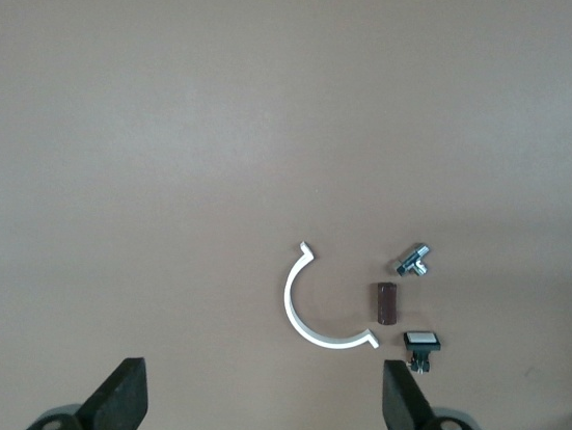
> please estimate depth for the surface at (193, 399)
approx. 68.4 cm
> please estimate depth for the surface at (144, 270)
approx. 66.6 cm
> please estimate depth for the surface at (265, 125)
approx. 62.1 cm
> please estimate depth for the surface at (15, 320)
approx. 70.0 cm
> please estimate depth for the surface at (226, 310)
approx. 66.0 cm
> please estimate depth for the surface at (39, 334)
approx. 69.9 cm
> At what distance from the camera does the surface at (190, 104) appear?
approx. 62.8 cm
